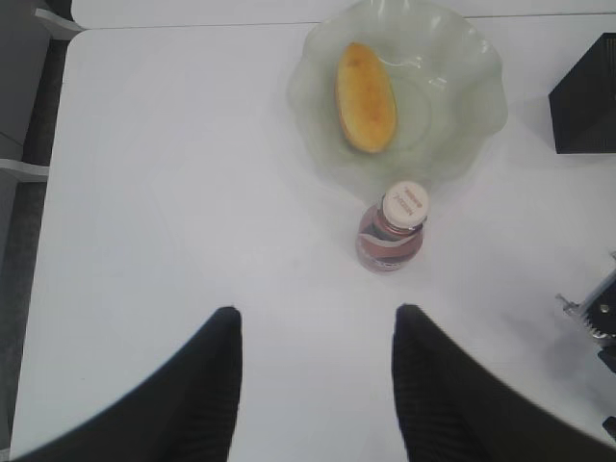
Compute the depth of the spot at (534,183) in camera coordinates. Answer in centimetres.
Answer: 50.2 cm
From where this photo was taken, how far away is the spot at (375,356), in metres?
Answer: 0.463 m
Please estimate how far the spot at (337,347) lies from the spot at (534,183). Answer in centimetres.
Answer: 26.9 cm
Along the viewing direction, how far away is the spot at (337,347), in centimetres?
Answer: 46.7 cm
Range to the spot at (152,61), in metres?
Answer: 0.563 m
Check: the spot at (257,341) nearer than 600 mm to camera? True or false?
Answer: true
